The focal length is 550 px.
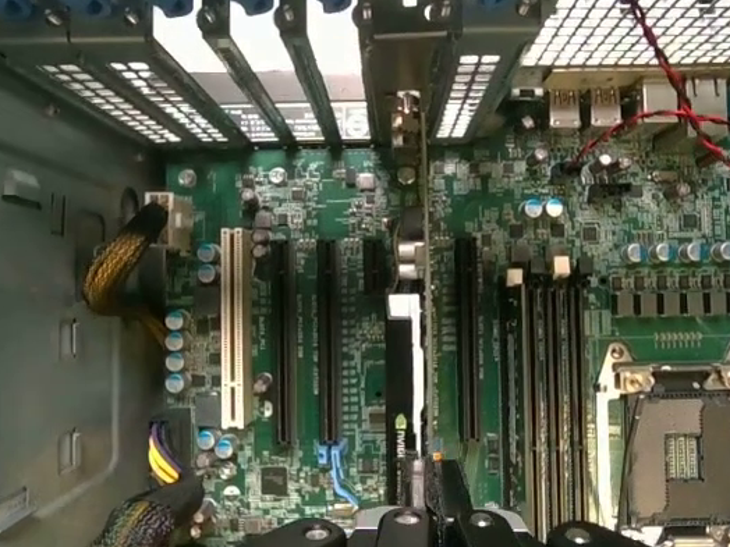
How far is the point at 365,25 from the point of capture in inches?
5.60

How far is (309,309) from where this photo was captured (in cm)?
24.8

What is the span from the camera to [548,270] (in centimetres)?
23.1

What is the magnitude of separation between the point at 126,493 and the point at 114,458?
1.9 centimetres

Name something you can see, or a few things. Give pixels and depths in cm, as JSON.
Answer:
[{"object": "flat black-shrouded gpu", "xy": [406, 387], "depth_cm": 17.6}]

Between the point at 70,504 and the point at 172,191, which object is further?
the point at 172,191

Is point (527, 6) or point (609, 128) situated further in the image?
point (609, 128)

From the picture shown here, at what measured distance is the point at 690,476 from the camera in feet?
0.774

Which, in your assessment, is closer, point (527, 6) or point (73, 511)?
point (527, 6)

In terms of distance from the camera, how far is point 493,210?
9.71 inches

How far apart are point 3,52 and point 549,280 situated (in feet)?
0.671

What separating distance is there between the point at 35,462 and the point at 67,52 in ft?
0.402

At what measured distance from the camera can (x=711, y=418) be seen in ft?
0.773

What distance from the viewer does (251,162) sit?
0.252m

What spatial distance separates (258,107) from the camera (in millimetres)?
201

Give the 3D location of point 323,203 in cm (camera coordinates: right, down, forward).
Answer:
(-1.8, -3.2, 25.0)

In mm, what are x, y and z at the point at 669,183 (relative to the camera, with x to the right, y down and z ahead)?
(139, -41, 242)

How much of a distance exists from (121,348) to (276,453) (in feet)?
0.261
